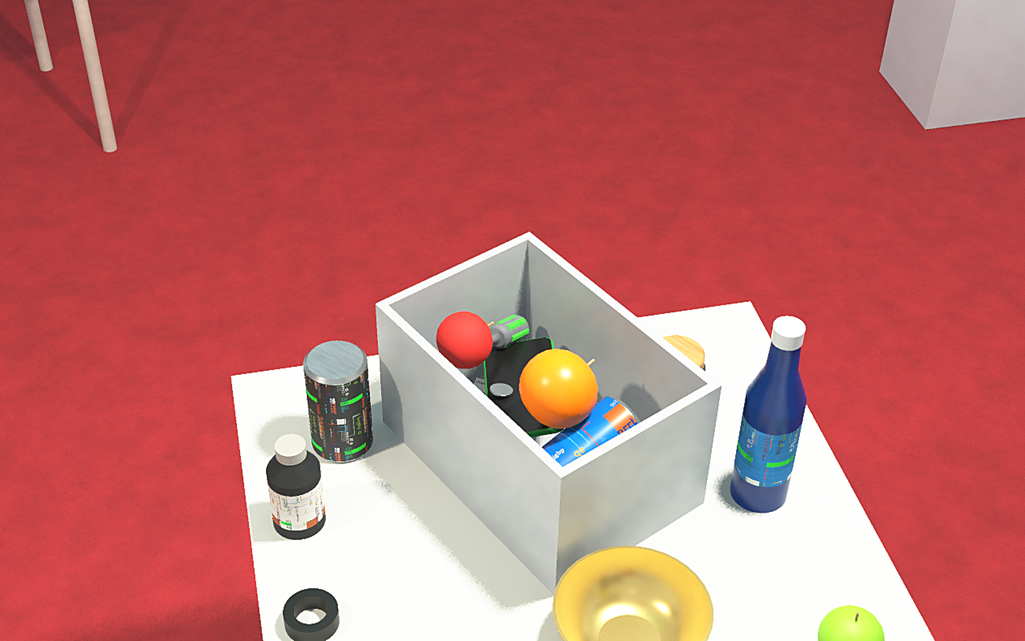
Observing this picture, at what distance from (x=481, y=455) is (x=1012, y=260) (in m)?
1.727

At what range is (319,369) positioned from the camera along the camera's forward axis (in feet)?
4.813

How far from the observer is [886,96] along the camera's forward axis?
10.618 feet

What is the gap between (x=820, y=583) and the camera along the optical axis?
4.671ft

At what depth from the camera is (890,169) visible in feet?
9.920

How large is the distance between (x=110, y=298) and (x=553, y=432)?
4.843ft

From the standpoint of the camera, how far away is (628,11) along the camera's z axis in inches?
138.12

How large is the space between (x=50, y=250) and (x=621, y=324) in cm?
165.3

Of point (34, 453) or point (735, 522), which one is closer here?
point (735, 522)

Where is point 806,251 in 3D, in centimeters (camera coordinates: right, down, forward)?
(57.4, -13.5, 281.2)

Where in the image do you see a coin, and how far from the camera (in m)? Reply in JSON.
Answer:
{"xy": [501, 389], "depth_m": 1.490}

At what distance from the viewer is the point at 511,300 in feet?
5.233

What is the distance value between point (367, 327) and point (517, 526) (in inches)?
49.53

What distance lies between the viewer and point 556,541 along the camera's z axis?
1.356 metres

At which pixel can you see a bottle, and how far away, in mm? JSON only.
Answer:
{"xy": [771, 424], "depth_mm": 1407}

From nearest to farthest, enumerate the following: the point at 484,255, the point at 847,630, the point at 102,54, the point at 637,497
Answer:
the point at 847,630
the point at 637,497
the point at 484,255
the point at 102,54

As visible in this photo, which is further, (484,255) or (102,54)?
(102,54)

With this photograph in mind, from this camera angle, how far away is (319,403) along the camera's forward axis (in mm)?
1479

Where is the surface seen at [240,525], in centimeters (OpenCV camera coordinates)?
(-42.8, 32.2, 227.0)
